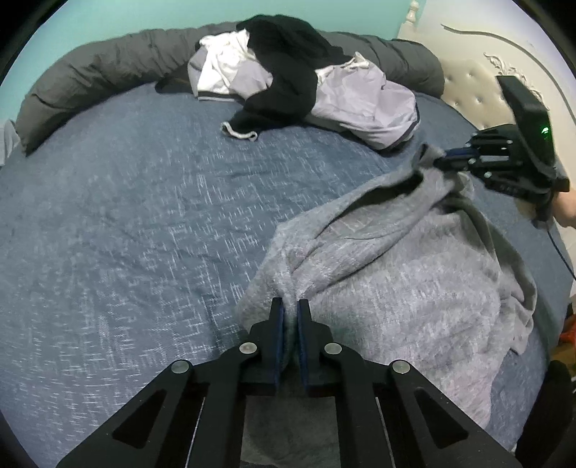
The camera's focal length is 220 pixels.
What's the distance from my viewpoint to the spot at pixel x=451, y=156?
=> 20 cm, roughly.
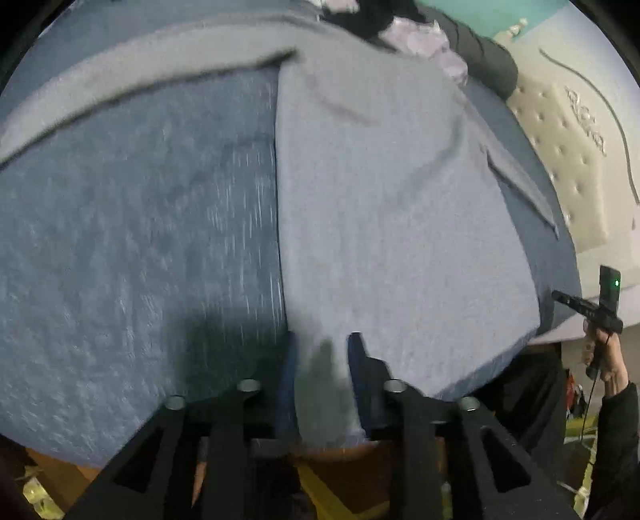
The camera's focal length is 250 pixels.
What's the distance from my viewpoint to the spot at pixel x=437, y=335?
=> 22 cm, roughly.
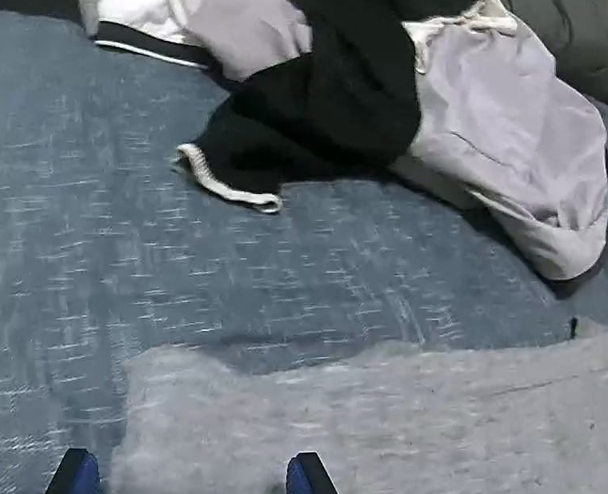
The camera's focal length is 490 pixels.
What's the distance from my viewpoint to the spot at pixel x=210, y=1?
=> 36 cm, roughly.
